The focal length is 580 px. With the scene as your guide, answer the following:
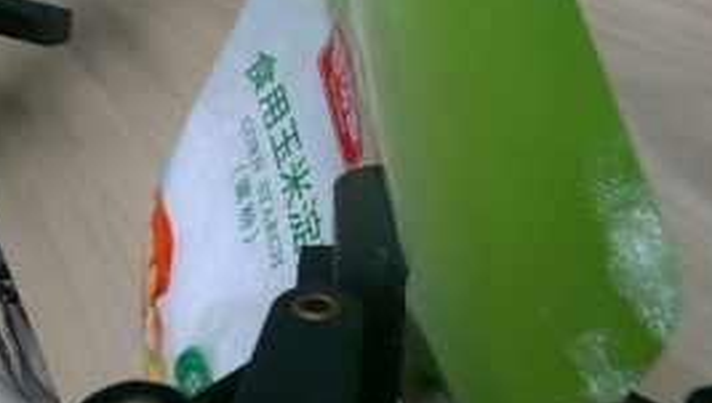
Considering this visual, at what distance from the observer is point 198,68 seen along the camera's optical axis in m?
0.31

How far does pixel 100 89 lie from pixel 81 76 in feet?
0.08

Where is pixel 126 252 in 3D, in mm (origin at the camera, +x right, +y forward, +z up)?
(-112, 279, -25)

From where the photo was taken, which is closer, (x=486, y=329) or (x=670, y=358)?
(x=486, y=329)

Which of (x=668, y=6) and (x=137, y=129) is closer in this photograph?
(x=668, y=6)

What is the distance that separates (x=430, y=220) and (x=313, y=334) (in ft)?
0.07

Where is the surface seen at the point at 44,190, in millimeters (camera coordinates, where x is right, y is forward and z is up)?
(-179, 323, 6)

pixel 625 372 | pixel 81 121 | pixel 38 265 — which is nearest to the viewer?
pixel 625 372

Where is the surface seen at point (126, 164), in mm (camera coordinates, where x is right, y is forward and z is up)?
(-123, 305, 20)

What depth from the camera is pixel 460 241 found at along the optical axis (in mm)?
72

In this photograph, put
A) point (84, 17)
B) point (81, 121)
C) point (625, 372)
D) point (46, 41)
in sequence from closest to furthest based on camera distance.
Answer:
1. point (625, 372)
2. point (46, 41)
3. point (81, 121)
4. point (84, 17)

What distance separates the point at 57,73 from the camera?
0.36m

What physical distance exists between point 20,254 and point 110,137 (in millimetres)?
80

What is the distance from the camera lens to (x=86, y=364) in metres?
0.26

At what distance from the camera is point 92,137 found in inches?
12.84

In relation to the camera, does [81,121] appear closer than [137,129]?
No

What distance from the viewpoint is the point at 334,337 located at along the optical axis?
6.7 centimetres

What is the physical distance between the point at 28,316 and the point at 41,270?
24mm

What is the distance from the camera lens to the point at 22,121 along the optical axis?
0.36m

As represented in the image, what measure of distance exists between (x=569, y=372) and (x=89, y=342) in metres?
0.25

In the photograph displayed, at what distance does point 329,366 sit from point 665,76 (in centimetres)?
19.3

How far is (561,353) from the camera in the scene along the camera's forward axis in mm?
63

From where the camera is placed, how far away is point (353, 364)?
0.06m
